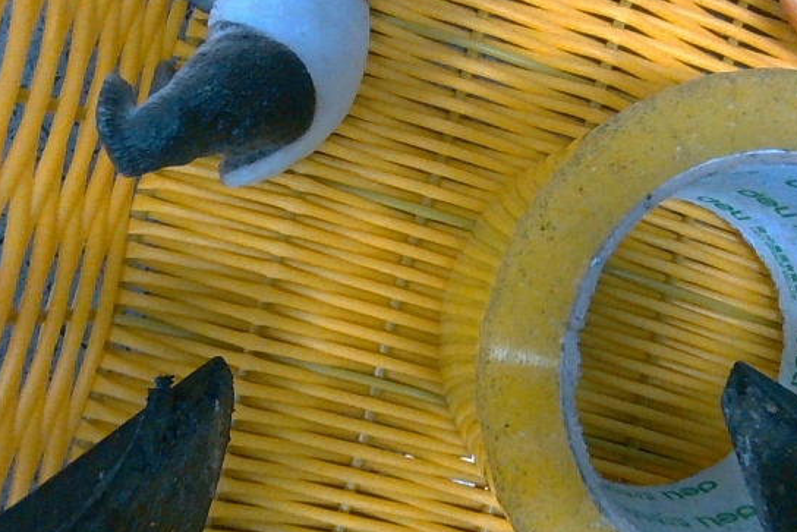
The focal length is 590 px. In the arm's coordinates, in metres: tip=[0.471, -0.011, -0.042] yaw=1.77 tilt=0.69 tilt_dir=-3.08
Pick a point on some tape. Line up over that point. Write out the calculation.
Tape: pixel (778, 150)
Going straight down, the gripper lands at: (477, 381)
Error right in the picture ≈ 0.052 m
Error up in the picture ≈ 0.042 m
Picture right, in the arm's axes = (cos(yaw), sin(yaw)) = (cos(1.77), sin(1.77)) = (-0.198, 0.980)
Picture up, in the arm's axes = (-sin(yaw), cos(yaw)) = (-0.980, -0.198)
Move = error right × picture right + error up × picture up = 0.052 × (-0.198, 0.980) + 0.042 × (-0.980, -0.198) = (-0.051, 0.043) m
New position = tip + move = (0.471, -0.011) + (-0.051, 0.043) = (0.420, 0.032) m
Length of the move = √((-0.051)² + 0.043²) = 0.067 m
Lined up to begin with (within 0.02 m)? 0.067 ≥ 0.02, so no
